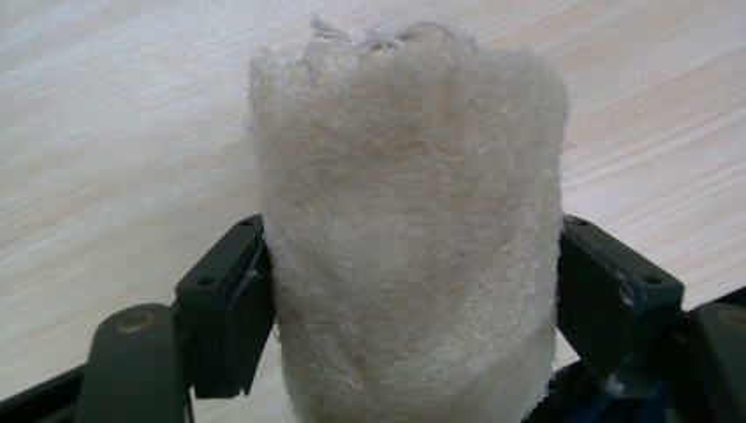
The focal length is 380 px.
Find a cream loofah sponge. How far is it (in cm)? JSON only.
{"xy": [407, 122], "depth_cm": 6.1}
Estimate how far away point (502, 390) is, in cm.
7.4
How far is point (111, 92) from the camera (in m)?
0.116
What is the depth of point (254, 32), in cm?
11.7
